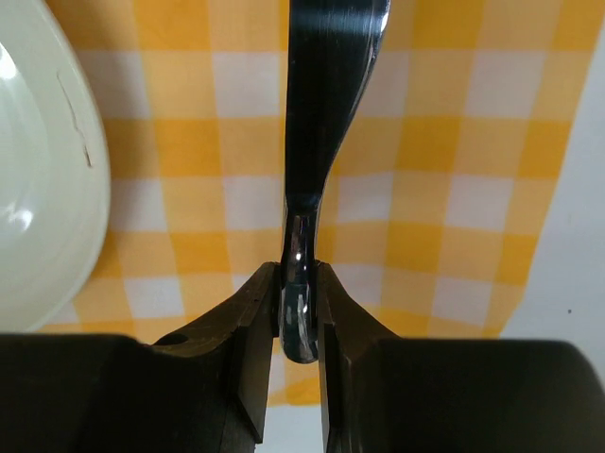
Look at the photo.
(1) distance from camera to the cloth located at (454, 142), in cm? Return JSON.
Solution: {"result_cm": 16}
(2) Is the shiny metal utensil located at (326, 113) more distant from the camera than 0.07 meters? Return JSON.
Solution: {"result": true}
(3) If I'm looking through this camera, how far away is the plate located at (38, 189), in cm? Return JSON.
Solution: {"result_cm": 15}
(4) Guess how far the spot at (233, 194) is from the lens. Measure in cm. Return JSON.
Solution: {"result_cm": 17}
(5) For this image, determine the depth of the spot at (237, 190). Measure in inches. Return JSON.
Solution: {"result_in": 7}
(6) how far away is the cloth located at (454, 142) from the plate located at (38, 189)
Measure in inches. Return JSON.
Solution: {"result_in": 7}
